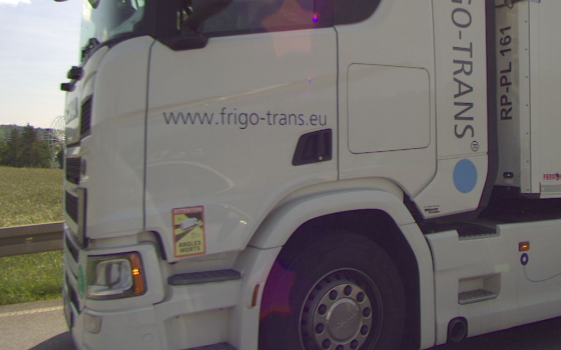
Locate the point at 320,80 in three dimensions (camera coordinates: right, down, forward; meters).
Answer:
(0.25, -0.55, 3.11)

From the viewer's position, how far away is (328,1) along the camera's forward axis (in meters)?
3.13

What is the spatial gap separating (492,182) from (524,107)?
606mm

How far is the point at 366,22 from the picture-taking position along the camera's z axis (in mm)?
3061

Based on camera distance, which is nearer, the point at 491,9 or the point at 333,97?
the point at 333,97

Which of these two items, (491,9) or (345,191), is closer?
(345,191)

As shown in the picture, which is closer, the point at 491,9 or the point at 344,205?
the point at 344,205

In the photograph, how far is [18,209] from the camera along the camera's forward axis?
14.5m

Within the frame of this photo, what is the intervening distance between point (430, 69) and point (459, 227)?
106 centimetres

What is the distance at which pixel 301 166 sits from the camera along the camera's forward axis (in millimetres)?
3123

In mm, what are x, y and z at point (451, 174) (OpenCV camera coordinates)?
(1175, -5, 3546)

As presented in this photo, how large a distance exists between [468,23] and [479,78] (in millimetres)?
398

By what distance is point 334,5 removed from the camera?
3142mm

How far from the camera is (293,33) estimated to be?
3.37 metres

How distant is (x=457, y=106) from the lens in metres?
3.54

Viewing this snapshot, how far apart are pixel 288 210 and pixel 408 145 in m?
0.89

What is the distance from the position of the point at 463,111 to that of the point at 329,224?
1246mm

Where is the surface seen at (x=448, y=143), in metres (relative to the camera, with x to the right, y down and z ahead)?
(1.15, -0.21, 3.53)

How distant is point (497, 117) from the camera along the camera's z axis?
3.73 meters

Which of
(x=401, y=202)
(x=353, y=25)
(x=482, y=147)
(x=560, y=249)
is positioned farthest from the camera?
(x=560, y=249)

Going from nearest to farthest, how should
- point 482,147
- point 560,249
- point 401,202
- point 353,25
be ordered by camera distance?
1. point 353,25
2. point 401,202
3. point 482,147
4. point 560,249

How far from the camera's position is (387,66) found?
325 cm

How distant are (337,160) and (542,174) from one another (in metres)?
1.84
